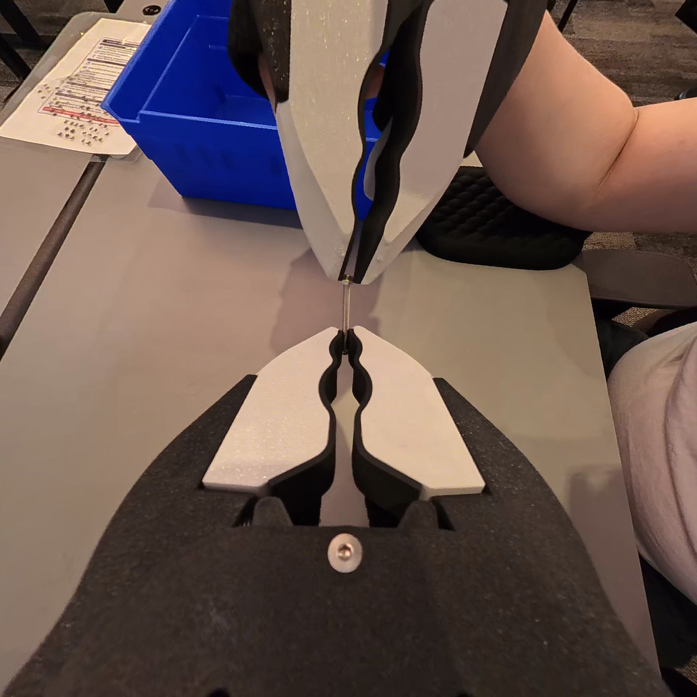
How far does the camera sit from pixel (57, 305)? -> 0.299 m
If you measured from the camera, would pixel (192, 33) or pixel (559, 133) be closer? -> pixel (559, 133)
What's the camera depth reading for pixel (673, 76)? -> 1.552 m
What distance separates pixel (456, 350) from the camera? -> 0.286 m
